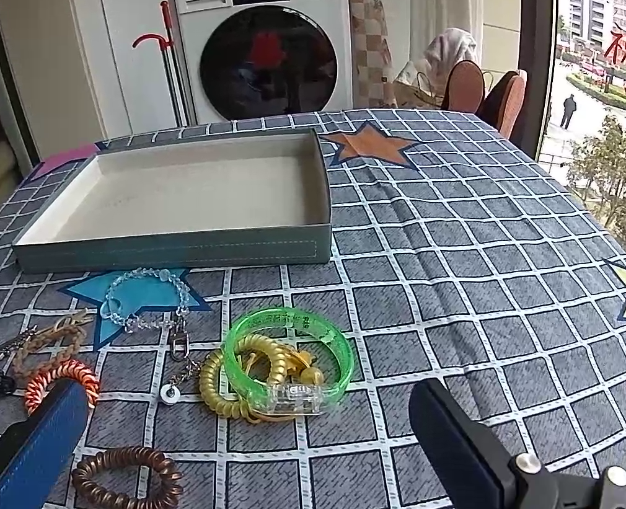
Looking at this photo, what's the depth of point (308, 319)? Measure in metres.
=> 0.244 metres
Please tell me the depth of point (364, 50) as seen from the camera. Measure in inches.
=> 52.1 inches
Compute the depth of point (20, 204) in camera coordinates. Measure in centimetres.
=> 41.1 centimetres
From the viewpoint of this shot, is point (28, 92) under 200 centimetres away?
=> Yes
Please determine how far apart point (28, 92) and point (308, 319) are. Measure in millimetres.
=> 1185 millimetres
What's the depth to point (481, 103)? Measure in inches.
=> 34.5 inches
